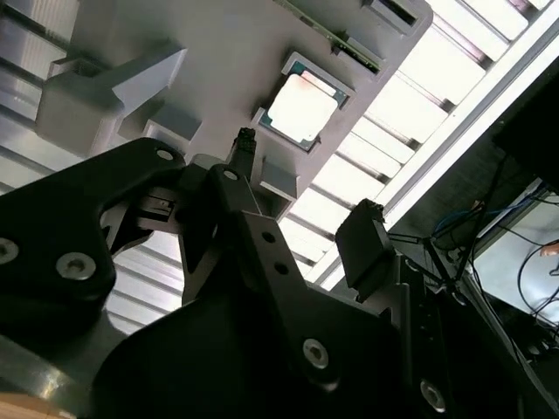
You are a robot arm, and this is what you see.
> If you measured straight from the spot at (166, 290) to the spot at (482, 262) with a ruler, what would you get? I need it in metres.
1.256 m
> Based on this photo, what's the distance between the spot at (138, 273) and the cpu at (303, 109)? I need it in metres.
0.263 m
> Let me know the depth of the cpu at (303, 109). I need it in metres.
0.264 m
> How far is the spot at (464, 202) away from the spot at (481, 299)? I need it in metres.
0.384 m
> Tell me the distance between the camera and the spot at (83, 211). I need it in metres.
0.073 m
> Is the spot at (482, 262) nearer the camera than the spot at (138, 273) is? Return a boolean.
false
